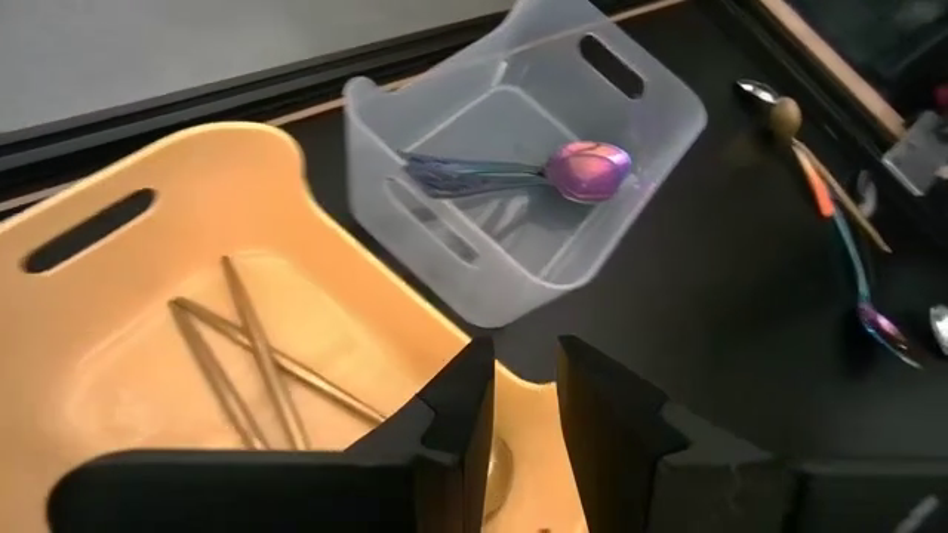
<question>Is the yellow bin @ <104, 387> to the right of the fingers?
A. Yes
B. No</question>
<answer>B.</answer>
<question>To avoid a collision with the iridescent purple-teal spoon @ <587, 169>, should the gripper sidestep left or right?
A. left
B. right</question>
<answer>A.</answer>
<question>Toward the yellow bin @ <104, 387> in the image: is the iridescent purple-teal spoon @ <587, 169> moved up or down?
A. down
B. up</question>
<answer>A.</answer>
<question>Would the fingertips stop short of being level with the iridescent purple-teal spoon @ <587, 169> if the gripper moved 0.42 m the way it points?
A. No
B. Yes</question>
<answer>A.</answer>
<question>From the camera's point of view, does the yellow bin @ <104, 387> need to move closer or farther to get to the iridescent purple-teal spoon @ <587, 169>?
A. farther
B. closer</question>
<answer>A.</answer>
